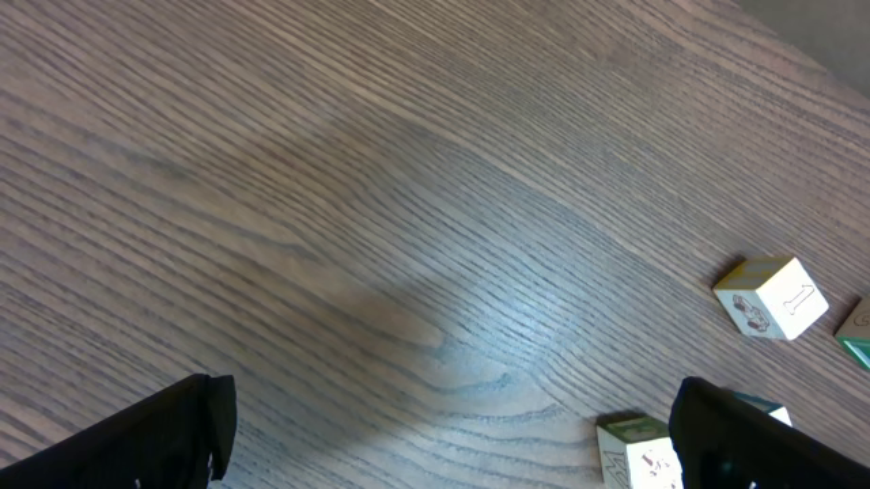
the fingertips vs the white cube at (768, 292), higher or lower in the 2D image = Lower.
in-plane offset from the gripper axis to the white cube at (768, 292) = Right by 16.1 centimetres; down by 4.2 centimetres.
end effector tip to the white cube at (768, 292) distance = 19.9 centimetres.
